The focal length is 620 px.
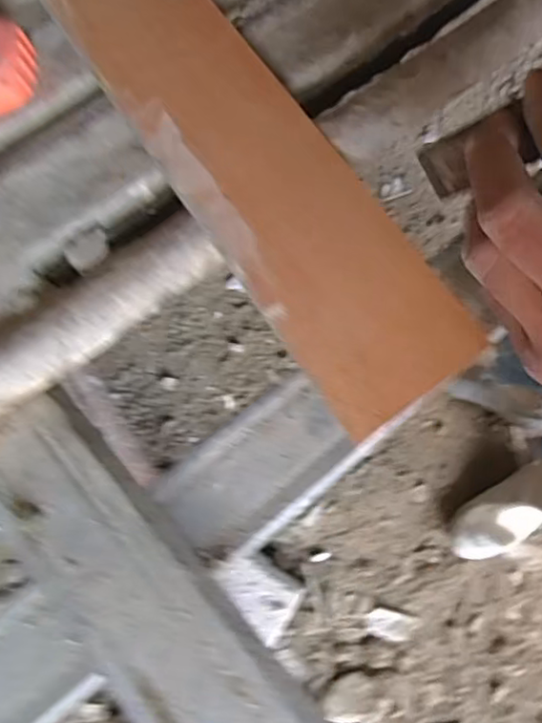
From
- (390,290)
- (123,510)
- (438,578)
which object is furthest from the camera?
(438,578)

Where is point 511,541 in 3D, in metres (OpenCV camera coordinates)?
(0.465, 0.339, 1.200)

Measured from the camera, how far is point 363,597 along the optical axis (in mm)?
1244

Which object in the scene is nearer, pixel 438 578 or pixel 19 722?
pixel 19 722

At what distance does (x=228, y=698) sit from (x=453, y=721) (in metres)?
1.035

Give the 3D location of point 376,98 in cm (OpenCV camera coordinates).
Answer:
(7.2, -18.0, 40.1)

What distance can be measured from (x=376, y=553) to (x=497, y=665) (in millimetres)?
304

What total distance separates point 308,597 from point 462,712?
35.7 cm

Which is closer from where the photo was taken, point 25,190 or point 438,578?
point 25,190

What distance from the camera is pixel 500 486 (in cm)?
119.6

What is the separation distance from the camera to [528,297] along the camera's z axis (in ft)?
0.726

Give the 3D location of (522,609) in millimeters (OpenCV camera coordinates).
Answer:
(489, 472, 1223)

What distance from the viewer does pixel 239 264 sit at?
382mm

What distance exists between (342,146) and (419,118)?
0.062 meters

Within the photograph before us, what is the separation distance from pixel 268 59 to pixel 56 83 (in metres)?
0.152

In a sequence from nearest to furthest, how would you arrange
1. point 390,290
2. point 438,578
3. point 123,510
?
1. point 390,290
2. point 123,510
3. point 438,578

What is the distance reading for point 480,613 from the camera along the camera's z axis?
1.224 metres

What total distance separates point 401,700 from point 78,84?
119.8 centimetres

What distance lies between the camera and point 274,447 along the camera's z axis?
445 millimetres

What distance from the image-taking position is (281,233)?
37.9cm

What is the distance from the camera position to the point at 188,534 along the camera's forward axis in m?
0.443

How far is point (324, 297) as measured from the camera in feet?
1.219
